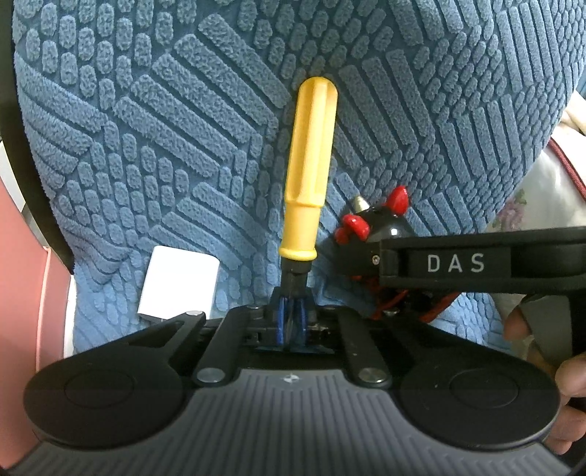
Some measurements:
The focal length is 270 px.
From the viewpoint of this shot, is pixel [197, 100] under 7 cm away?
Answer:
no
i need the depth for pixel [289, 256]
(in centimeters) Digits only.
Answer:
12.1
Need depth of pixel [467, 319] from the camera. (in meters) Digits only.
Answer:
0.204
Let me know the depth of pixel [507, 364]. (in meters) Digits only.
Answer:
0.053
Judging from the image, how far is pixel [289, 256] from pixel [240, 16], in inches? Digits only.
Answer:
4.0
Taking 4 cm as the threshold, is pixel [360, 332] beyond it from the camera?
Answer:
yes
